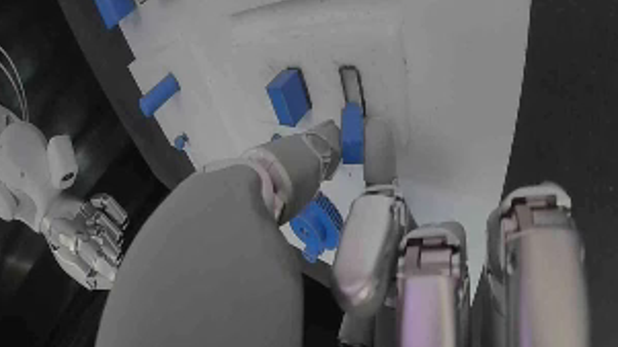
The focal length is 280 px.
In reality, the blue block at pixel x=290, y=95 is 2.0 cm wide.
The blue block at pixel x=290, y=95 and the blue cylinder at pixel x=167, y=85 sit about 14.6 cm from each other.
